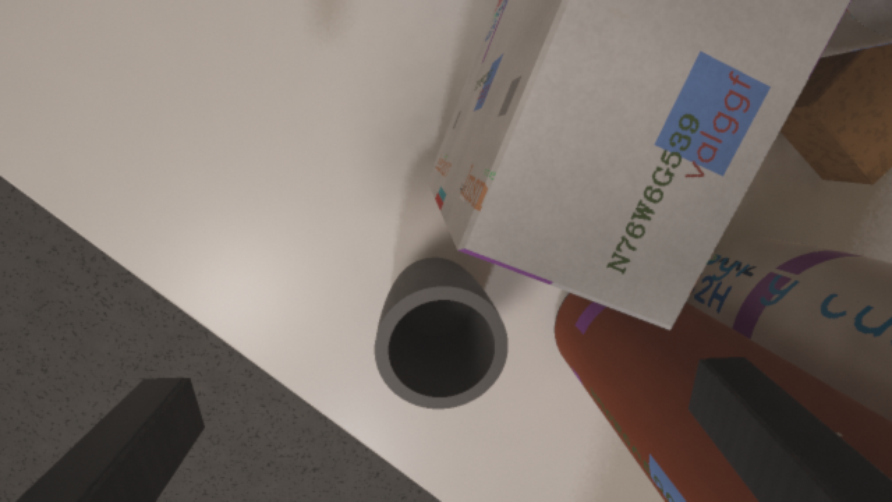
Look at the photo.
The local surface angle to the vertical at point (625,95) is 90 degrees.
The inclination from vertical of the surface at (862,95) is 90 degrees.
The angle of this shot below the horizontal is 75 degrees.
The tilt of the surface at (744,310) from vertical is 2 degrees.
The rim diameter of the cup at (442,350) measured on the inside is 1.4 inches.
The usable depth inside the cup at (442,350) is 1.7 inches.
